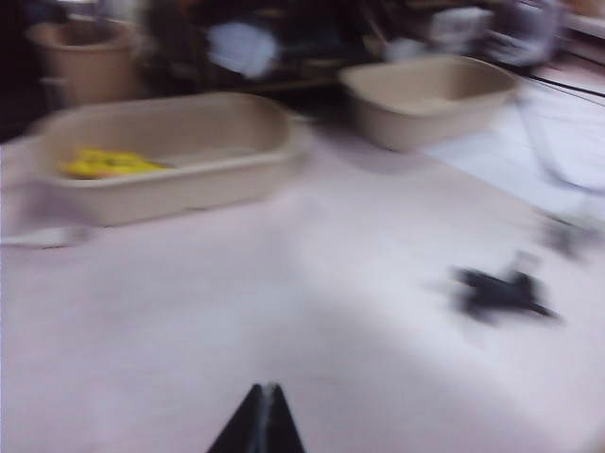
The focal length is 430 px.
| fingertip approach offset of the black cat @ column 501, row 293 | 14.3 centimetres |
| the black cat @ column 501, row 293 left or right of hand | Right |
